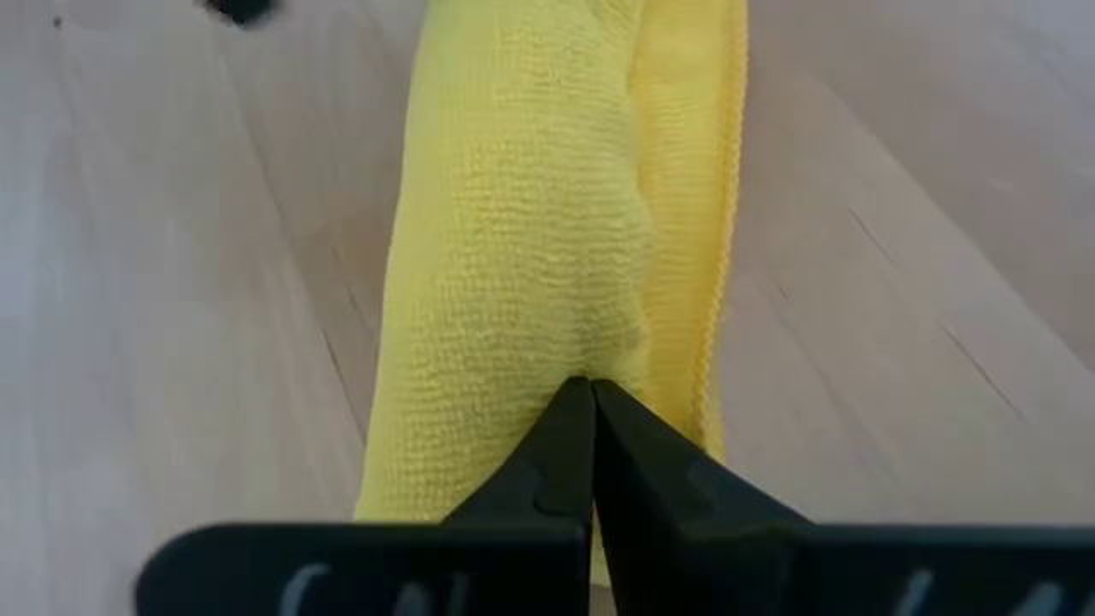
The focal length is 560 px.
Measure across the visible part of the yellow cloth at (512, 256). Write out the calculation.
Real size ≈ 6.9 cm
Endpoints: (390, 249), (727, 271)
Apparent size = √((727 − 390)² + (271 − 249)²) = 338 px
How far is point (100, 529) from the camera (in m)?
0.118
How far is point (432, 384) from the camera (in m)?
0.097
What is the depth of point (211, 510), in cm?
11.7
